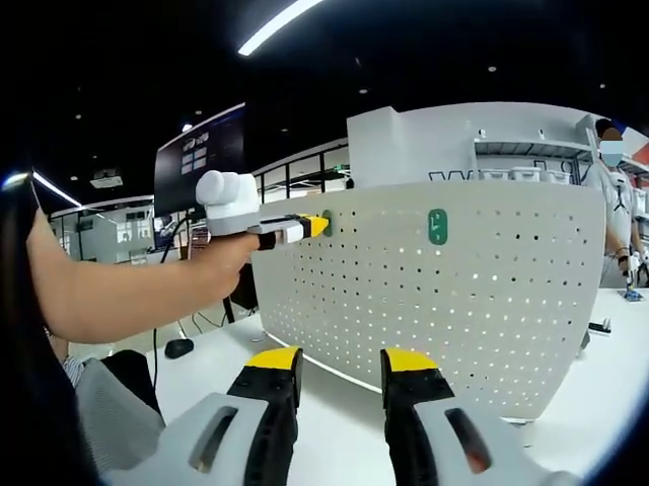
**Question:** Need the farther of pixel (279, 192) and pixel (423, 149) from the camera.
**Answer:** Pixel (279, 192), it's more distant.

**Question:** How far does pixel (337, 185) lie from the point of view of this shot?
**Answer:** Estimated at 403.3 centimeters.

**Question:** Pixel (208, 181) and pixel (383, 201): distance?
**Answer:** It's about 22.5 centimeters.

**Question:** Work out which of pixel (504, 248) and pixel (387, 318) is closer to the camera.
**Answer:** Pixel (504, 248) is closer to the camera.

